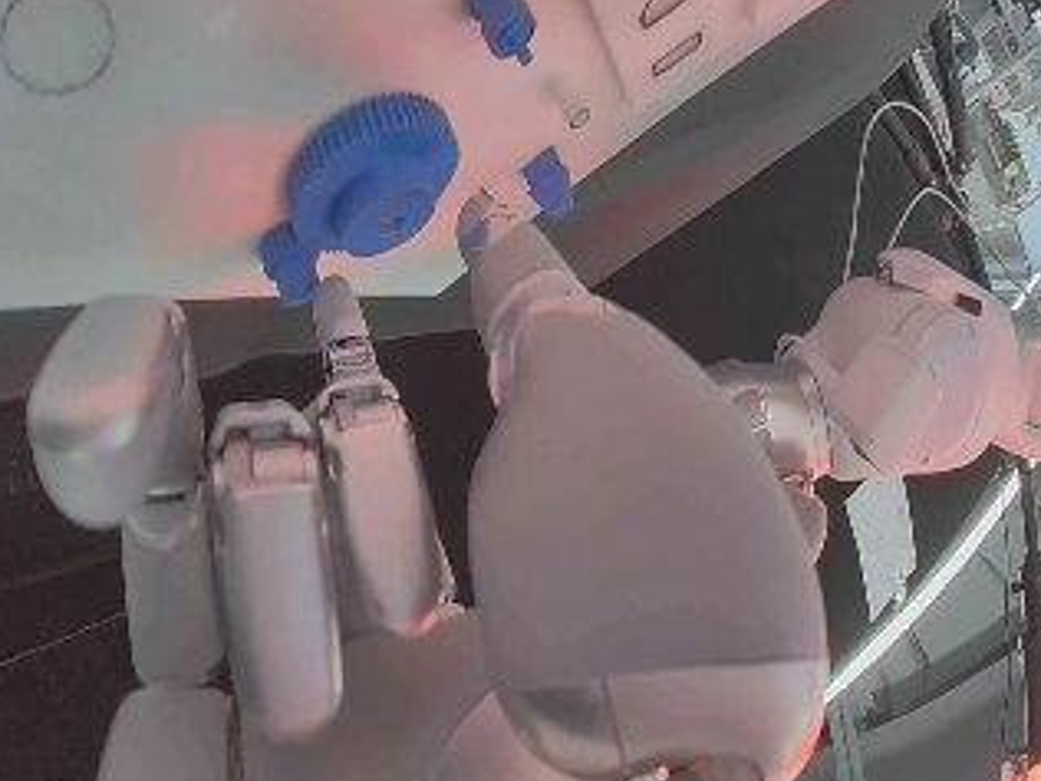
In reality, the blue gear at pixel (370, 176) is 5.6 cm wide.
The blue gear at pixel (370, 176) is at a depth of 12.9 cm.
